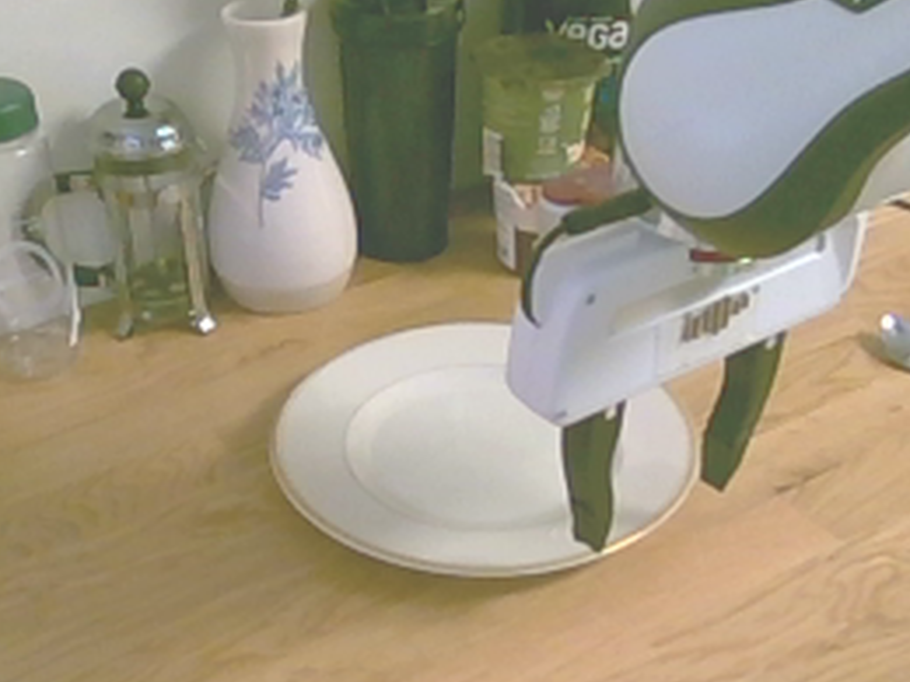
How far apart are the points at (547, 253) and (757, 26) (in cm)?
16.9
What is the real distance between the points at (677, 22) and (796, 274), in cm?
24.7
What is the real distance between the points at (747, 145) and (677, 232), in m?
0.16
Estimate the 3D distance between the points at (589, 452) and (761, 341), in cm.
10.7
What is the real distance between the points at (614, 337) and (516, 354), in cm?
4.4
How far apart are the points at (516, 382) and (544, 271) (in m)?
0.06
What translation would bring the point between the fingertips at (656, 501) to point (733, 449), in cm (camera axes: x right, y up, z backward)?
4.0, 2.8, 0.3
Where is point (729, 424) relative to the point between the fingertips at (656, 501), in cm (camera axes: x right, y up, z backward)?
3.7, 4.0, 0.7
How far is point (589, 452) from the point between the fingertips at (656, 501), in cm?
8.1
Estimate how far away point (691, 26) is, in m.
0.44
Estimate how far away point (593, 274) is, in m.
0.58
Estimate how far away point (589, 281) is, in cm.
57.8
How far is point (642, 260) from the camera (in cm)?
59.0
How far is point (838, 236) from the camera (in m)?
0.66
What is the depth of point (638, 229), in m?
0.60
